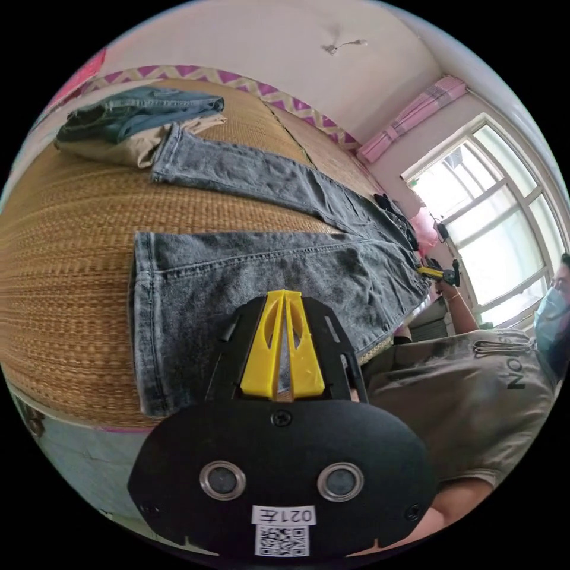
<question>Depth of the spot at (x=157, y=243) from the viewer?</question>
<answer>about 26.9 cm</answer>
<question>Tell which is farther away: the spot at (x=376, y=208) or the spot at (x=278, y=168).</question>
<answer>the spot at (x=376, y=208)</answer>
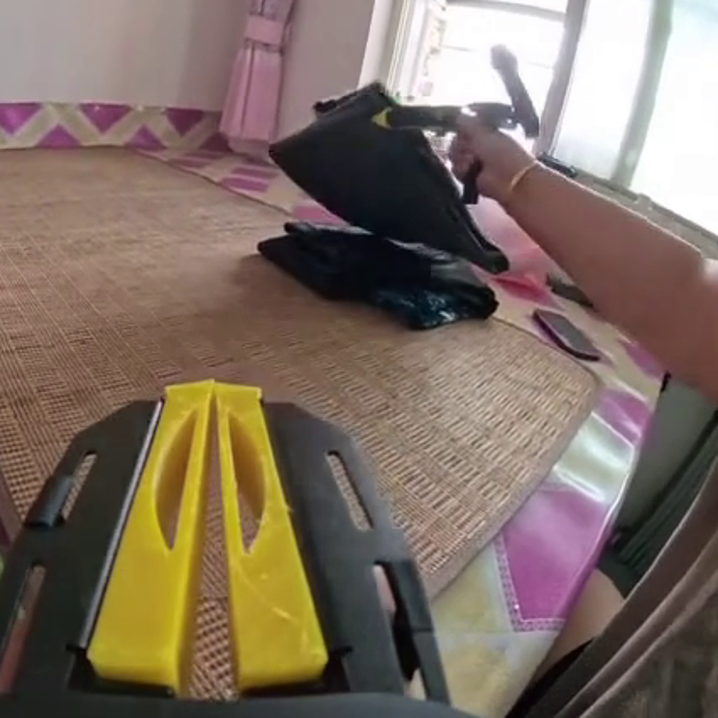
<question>Depth of the spot at (x=68, y=331) from the viewer?</question>
<answer>about 84.2 cm</answer>
<question>Tell which is farther away: the spot at (x=308, y=51) or the spot at (x=132, y=306).</question>
<answer>the spot at (x=308, y=51)</answer>
